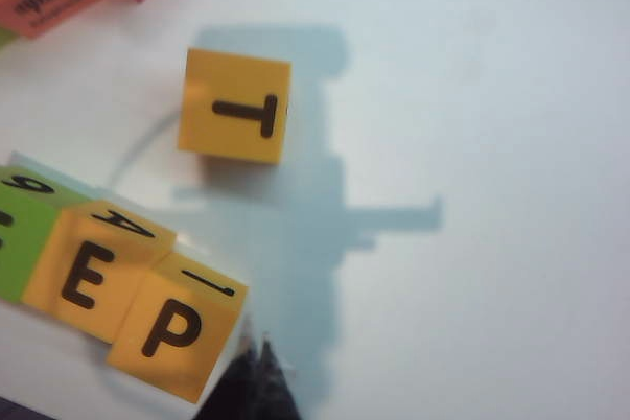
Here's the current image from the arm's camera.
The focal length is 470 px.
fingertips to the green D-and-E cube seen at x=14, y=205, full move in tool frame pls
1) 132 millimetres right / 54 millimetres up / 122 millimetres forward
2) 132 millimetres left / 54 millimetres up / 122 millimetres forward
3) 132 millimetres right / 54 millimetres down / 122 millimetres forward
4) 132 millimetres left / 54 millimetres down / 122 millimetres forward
4
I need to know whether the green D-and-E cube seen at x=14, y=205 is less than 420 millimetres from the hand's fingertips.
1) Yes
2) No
1
